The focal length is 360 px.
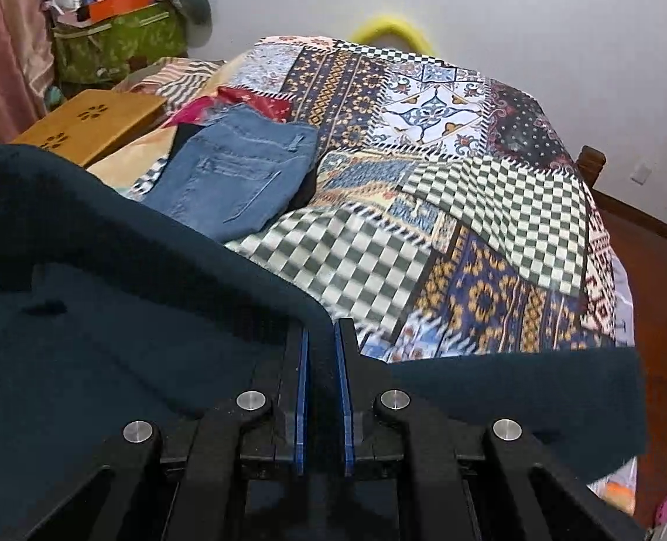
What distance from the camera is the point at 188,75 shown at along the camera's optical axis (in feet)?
2.867

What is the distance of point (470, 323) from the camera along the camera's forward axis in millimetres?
338

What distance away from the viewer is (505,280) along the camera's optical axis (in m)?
0.375

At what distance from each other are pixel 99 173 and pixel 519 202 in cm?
63.9

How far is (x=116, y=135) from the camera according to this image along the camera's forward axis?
602mm

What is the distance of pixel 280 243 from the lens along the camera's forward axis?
0.331 meters

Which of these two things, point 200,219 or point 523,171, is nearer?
point 200,219

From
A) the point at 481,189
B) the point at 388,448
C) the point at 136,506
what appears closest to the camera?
the point at 136,506

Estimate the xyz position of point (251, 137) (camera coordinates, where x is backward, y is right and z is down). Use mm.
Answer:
(-507, -122, -198)

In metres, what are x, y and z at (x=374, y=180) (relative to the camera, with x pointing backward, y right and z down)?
(-0.413, 0.049, -0.105)

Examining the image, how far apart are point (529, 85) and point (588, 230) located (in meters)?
1.103

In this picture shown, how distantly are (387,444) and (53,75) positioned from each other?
198.6 centimetres

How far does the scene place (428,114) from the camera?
590 millimetres

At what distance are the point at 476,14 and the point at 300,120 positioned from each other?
1.004 m

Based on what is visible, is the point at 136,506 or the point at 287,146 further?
the point at 287,146

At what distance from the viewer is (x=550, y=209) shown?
1.414 feet

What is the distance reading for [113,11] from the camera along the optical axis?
0.946m
